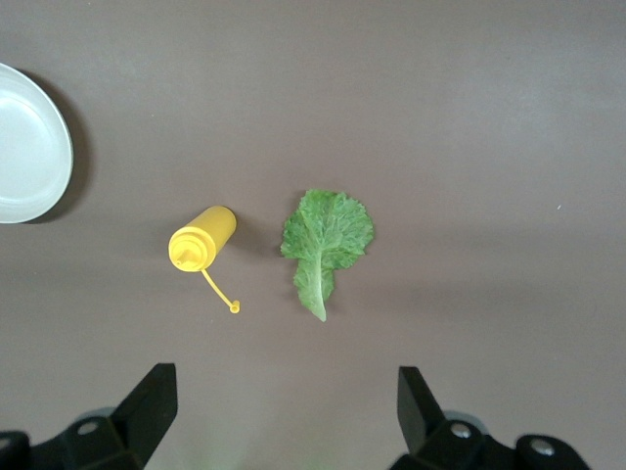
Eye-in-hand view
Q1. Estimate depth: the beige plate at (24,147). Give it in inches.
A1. Estimated at 19.1 in.

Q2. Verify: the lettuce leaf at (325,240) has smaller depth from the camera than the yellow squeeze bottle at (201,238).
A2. No

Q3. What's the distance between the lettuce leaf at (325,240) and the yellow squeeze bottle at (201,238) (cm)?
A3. Straight line: 17.8 cm.

